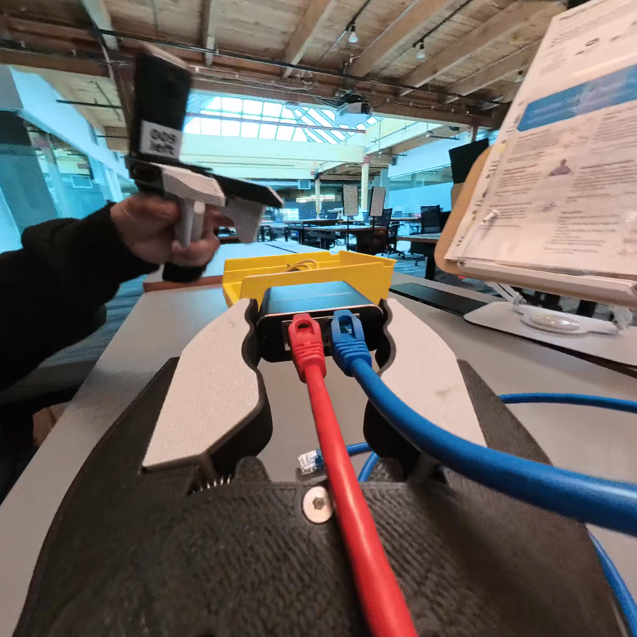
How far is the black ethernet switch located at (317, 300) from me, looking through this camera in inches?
About 4.8 in.
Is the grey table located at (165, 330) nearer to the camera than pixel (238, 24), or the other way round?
The grey table located at (165, 330) sits closer.
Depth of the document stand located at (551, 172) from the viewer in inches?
That's 14.6 in.
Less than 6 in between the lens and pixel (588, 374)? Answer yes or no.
no
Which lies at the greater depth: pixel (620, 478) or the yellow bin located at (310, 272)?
The yellow bin located at (310, 272) is farther.
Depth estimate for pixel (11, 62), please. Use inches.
Approximately 134.4 in.
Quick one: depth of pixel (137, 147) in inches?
Roughly 10.0 in.
